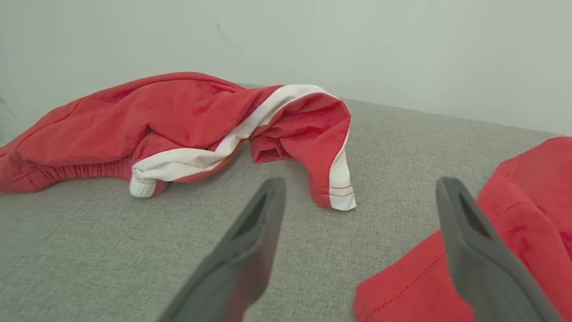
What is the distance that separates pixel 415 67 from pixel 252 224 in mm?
519

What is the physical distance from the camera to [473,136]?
14.56 inches

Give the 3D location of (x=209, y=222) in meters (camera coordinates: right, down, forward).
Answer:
(-0.050, 0.042, 0.264)

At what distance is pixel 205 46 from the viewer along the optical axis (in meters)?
0.622

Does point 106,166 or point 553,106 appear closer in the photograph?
point 106,166

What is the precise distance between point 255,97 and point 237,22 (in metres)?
0.344

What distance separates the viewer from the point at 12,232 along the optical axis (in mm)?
276

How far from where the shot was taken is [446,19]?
50.4 centimetres

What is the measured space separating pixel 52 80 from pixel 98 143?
518mm

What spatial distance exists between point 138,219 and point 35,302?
0.072 metres

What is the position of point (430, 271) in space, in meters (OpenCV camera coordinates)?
(0.080, 0.062, 0.198)

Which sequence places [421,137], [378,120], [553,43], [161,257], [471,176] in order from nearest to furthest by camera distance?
[161,257]
[471,176]
[421,137]
[378,120]
[553,43]

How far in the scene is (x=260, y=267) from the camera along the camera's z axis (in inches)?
3.42

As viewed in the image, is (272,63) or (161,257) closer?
(161,257)

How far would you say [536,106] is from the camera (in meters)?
0.519

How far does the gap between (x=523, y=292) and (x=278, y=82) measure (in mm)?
576

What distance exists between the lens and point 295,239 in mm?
246

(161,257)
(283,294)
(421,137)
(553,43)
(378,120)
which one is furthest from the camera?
(553,43)

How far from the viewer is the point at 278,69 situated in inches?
23.89

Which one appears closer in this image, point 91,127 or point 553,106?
point 91,127

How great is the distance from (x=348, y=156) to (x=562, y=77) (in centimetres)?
40.2

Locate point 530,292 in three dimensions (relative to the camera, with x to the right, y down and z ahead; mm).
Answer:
(45, 24, 62)

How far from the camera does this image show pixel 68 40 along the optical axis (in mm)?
680
